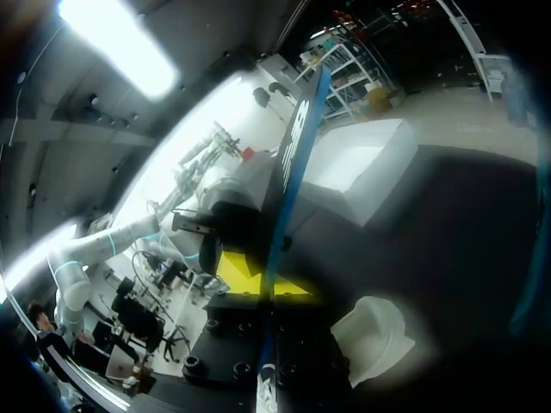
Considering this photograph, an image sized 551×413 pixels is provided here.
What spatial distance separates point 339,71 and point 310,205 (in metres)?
3.76

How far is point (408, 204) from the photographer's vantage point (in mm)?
291

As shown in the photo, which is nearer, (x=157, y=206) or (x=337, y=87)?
(x=157, y=206)

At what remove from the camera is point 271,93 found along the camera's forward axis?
4.12 m

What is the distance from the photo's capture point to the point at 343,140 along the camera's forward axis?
0.56m

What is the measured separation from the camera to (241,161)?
14.303 feet

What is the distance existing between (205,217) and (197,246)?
0.18 meters

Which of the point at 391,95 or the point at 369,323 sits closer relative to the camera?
the point at 369,323

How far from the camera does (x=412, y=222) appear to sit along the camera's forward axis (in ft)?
0.85

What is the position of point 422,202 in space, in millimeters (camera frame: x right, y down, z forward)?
(298, -11, 264)

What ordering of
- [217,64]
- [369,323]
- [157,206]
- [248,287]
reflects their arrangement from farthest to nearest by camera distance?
[217,64], [157,206], [369,323], [248,287]

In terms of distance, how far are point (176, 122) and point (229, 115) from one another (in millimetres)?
1383

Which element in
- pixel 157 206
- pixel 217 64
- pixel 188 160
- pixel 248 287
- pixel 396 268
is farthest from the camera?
pixel 217 64

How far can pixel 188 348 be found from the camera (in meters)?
1.60

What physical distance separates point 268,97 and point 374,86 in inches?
103.33

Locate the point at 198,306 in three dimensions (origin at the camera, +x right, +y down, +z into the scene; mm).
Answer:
(-1066, 1466, 2283)

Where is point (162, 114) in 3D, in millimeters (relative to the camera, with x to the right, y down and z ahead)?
(-2743, -2408, 3589)

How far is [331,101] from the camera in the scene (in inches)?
169.12

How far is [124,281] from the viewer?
3.30 m

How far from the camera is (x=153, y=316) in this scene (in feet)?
5.61

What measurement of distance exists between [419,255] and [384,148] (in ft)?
0.76

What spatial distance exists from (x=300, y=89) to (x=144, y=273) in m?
6.81
